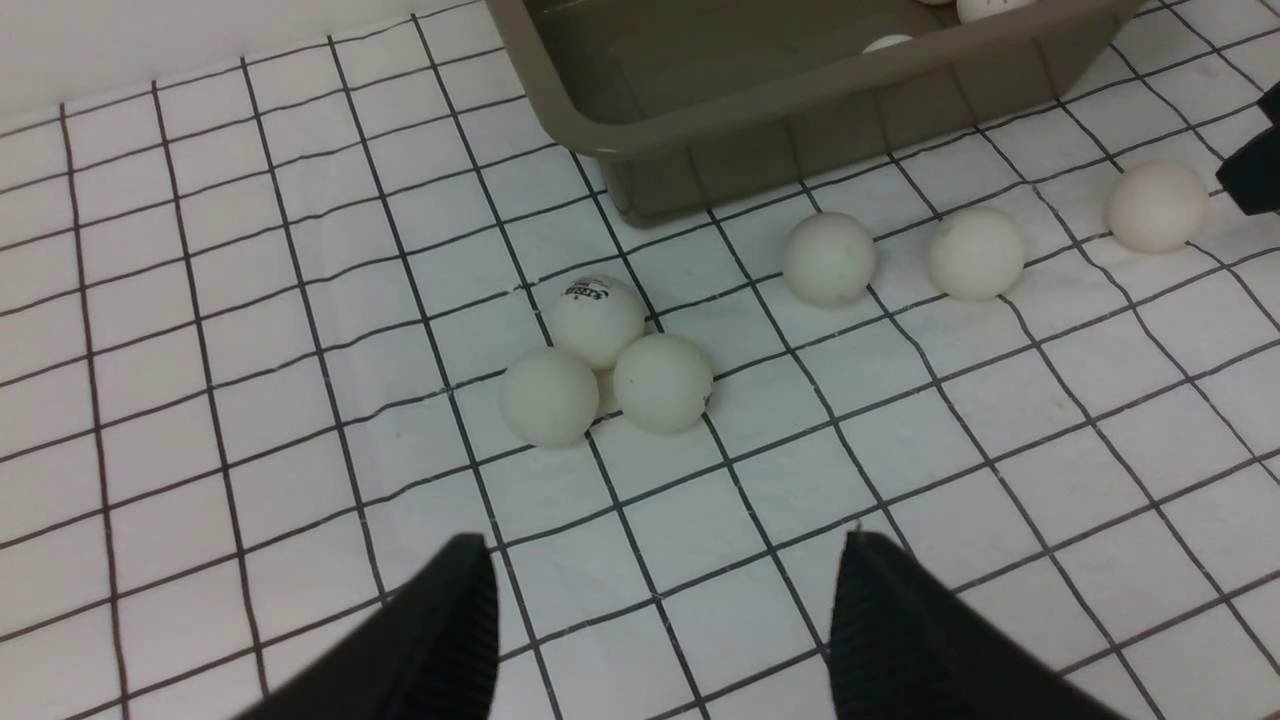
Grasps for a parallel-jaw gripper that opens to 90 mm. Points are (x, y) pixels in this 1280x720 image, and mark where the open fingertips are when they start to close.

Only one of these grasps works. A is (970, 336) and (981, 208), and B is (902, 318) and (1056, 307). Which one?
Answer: A

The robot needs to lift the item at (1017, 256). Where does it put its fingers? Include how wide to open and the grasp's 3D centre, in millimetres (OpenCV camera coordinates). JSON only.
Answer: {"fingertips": [[902, 243], [1037, 294]], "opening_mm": 61, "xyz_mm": [143, -46, 400]}

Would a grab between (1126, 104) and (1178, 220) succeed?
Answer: No

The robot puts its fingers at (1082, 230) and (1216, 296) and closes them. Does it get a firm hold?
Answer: No

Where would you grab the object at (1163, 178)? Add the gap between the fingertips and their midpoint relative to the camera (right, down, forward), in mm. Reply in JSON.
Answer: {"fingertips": [[1082, 190], [1211, 253]], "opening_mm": 61, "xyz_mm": [227, -69, 411]}

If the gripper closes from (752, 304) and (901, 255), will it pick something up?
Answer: Yes

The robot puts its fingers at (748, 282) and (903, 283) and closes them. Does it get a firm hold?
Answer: Yes

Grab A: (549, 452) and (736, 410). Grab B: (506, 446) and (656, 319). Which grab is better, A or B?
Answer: B

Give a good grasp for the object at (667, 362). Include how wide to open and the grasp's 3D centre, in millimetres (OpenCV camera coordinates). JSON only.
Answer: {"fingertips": [[513, 453], [660, 321]], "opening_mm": 85, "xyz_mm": [-22, 5, 373]}

